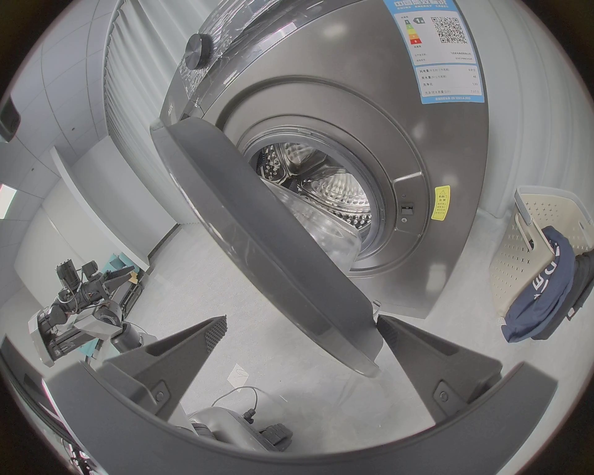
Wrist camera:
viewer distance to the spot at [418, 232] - 21.5 cm.
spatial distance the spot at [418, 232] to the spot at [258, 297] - 80.9 cm.
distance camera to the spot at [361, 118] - 14.7 cm.
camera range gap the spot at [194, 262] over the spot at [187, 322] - 60.0 cm.
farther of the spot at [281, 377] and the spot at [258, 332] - The spot at [258, 332].
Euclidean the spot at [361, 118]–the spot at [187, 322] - 136.1 cm.
